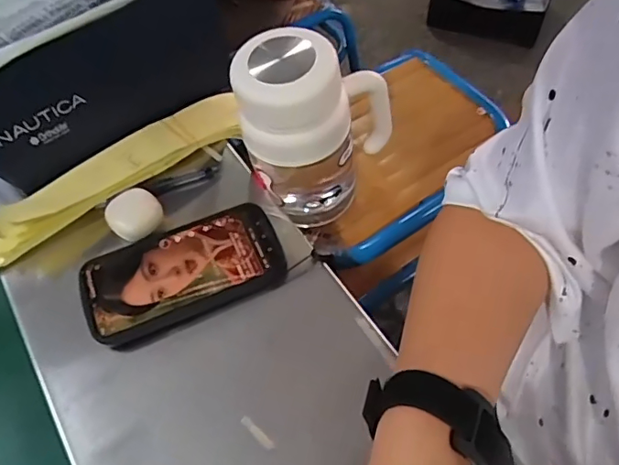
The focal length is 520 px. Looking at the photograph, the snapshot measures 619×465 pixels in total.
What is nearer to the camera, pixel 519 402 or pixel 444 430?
pixel 444 430

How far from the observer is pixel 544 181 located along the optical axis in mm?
281

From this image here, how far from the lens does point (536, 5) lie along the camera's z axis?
1.529 meters

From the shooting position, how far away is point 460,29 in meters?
1.468

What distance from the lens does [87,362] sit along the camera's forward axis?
41.4cm

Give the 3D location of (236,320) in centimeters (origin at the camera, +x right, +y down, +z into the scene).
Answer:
(-6.2, 7.6, 44.8)

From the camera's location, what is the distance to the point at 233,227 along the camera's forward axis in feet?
1.511

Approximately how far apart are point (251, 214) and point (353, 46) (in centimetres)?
70.6

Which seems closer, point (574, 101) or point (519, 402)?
point (574, 101)

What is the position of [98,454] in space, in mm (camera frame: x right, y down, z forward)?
(-152, 159, 375)

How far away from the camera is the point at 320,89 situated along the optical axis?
41.2 centimetres

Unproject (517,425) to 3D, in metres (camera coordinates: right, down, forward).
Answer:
(0.163, 0.150, 0.408)

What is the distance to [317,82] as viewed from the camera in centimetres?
41.0

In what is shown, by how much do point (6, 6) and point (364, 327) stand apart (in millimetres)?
463

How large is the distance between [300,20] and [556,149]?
0.741m

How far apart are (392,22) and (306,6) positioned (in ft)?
1.994

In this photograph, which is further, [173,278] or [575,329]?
[173,278]

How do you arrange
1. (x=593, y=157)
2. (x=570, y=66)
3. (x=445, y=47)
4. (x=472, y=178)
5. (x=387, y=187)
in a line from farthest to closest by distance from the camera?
(x=445, y=47), (x=387, y=187), (x=472, y=178), (x=570, y=66), (x=593, y=157)

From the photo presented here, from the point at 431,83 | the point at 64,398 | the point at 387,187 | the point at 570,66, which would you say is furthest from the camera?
the point at 431,83

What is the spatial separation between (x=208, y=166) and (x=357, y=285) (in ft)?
0.853

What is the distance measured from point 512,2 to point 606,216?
1.511 m

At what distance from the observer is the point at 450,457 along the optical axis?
237 millimetres

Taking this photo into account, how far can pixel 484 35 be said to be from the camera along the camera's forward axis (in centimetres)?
145.7
